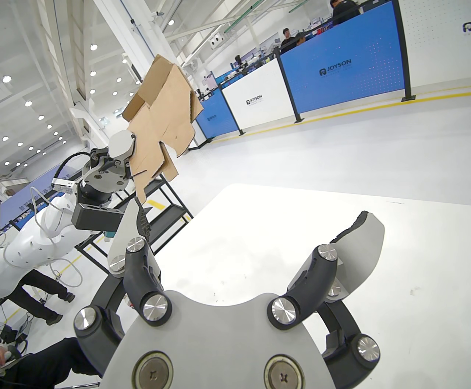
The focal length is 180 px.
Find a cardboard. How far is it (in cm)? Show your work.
Position in the image: (160, 112)
Edge pixels: (134, 180), (181, 70)
Apparent span = sqrt((181 - 134)^2 + (180 - 70)^2) = 120 px
Real span: about 16.5 cm
Depth = focal length * real span / apparent span = 180 * 16.5 / 120 = 24.8 cm
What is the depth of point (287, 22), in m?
3.661
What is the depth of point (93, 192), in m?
0.319
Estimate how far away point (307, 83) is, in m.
2.463
